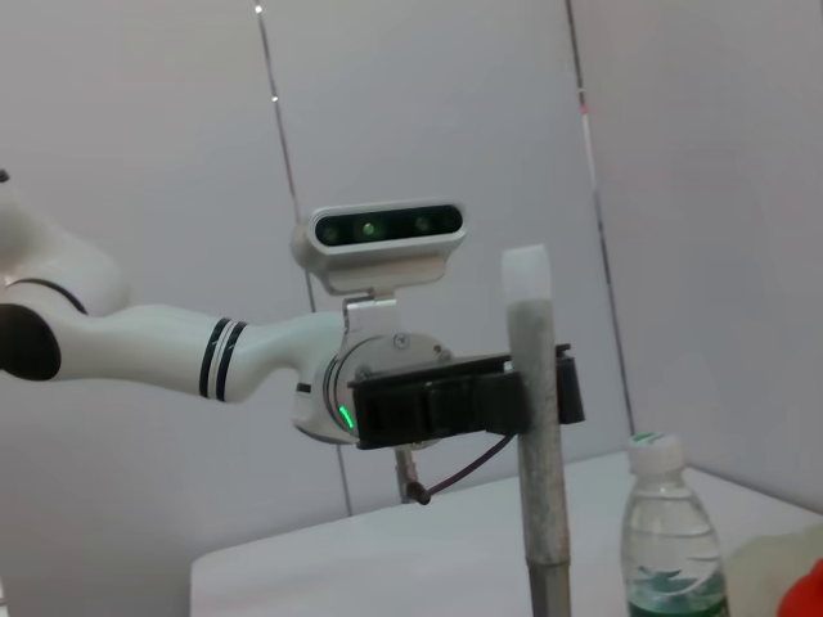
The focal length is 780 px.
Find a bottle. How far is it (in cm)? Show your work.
Pixel: (673, 566)
Endpoints: (622, 531), (710, 522)
Apparent span = sqrt((710 - 622)**2 + (531 - 522)**2) = 88 px
Real span ~ 5.1 cm
Distance = focal length * real span / apparent span = 780 * 5.1 / 88 = 45.2 cm
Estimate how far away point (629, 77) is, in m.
0.91
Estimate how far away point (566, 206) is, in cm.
103.1
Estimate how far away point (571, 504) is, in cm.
89.7
